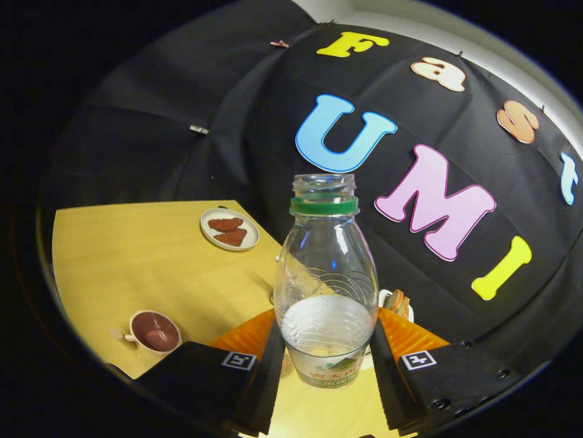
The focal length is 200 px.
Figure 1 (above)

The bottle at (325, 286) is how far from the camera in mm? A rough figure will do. 85 millimetres
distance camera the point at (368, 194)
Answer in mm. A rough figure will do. 591 millimetres
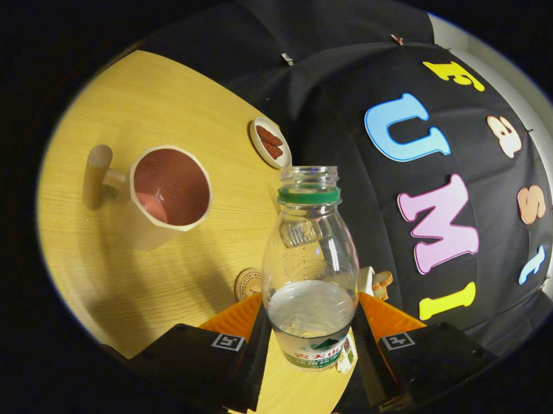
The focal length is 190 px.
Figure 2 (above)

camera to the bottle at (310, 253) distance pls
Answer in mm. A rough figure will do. 85 millimetres
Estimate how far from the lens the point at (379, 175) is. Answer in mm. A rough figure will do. 578 millimetres
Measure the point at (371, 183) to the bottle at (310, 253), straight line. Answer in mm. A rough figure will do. 607 millimetres
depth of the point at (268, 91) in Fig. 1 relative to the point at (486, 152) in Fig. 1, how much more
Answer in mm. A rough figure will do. 388 millimetres
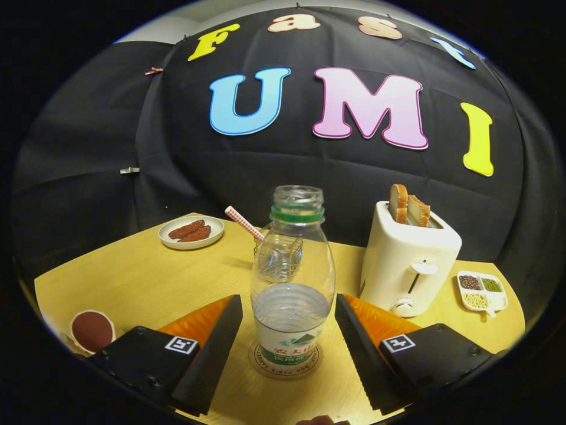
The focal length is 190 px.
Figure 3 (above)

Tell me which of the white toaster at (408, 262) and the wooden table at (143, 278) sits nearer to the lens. the white toaster
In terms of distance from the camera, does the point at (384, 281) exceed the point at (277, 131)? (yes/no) no
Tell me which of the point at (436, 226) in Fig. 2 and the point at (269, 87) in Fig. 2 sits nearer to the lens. the point at (436, 226) in Fig. 2
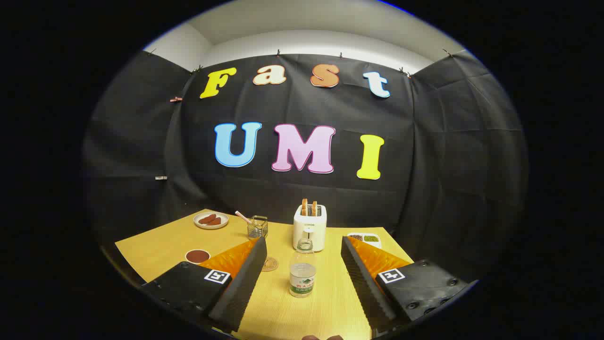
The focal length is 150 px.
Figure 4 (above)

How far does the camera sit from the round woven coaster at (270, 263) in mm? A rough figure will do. 426 millimetres
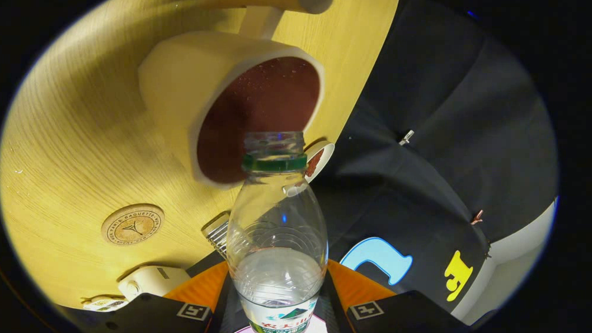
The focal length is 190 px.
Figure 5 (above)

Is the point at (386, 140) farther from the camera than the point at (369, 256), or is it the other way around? the point at (386, 140)
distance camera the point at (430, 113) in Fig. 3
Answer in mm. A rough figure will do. 371 millimetres
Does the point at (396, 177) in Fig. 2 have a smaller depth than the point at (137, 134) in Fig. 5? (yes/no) no
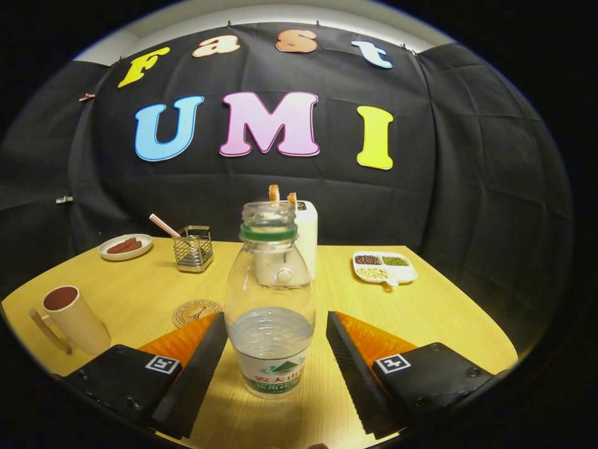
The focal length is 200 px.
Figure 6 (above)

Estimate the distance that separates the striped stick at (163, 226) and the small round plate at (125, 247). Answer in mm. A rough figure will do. 267 millimetres
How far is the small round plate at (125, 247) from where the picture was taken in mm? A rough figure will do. 470 millimetres
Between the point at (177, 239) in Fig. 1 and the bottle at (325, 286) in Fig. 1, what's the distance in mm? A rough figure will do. 563 millimetres
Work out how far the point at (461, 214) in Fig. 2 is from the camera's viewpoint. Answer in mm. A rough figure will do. 432 millimetres
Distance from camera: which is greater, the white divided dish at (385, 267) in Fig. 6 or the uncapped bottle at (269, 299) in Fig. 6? the white divided dish
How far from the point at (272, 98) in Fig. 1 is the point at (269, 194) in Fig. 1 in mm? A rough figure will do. 520 millimetres
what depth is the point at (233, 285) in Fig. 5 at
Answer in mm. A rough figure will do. 92 millimetres
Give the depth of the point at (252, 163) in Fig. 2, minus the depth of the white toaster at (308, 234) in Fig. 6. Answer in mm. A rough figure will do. 160 millimetres
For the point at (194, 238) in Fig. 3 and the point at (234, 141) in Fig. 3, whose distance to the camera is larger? the point at (234, 141) in Fig. 3
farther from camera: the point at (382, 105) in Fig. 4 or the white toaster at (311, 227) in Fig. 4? the point at (382, 105) in Fig. 4
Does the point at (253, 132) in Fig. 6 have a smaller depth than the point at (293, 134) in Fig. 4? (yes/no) yes
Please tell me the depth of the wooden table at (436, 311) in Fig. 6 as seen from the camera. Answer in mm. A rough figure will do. 281 millimetres
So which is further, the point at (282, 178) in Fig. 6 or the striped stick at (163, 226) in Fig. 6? the point at (282, 178) in Fig. 6
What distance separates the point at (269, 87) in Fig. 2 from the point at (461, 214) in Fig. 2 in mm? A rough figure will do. 1085 millimetres
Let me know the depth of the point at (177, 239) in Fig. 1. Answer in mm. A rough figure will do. 520 millimetres
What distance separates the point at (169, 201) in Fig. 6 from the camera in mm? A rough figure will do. 658 millimetres
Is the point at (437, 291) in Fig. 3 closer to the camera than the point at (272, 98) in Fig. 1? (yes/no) yes
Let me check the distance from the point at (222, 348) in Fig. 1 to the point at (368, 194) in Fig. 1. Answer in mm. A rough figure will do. 606 millimetres
